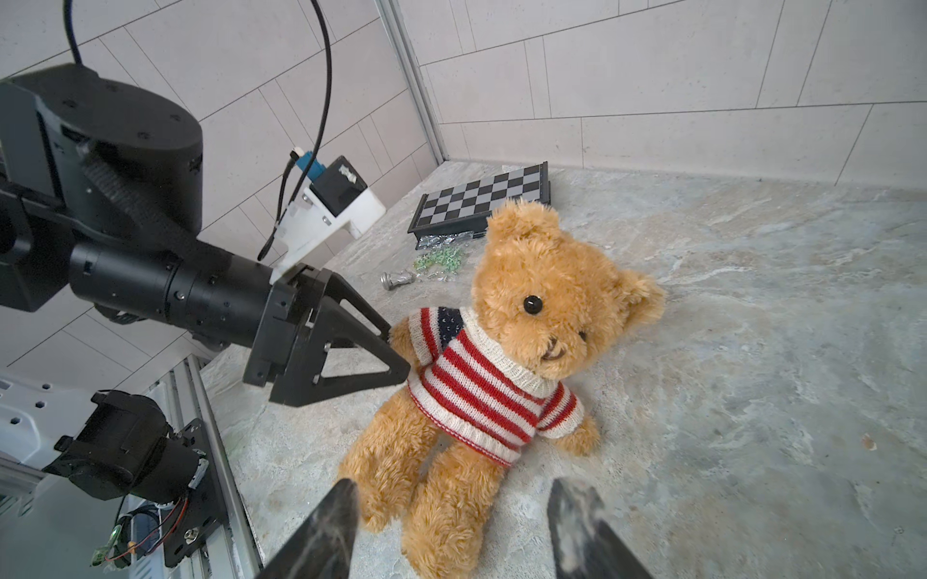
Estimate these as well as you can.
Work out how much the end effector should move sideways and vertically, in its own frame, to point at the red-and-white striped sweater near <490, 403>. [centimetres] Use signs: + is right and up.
(3.8, -9.1)
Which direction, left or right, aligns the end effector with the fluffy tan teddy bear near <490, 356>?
right
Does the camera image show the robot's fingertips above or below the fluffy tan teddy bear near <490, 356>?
below
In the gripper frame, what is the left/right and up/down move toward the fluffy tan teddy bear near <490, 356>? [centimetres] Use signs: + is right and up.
(3.7, -5.8)
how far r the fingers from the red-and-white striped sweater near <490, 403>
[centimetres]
17.1
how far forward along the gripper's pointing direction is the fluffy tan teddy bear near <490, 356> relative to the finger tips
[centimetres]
15.2
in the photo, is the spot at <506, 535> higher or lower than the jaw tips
lower
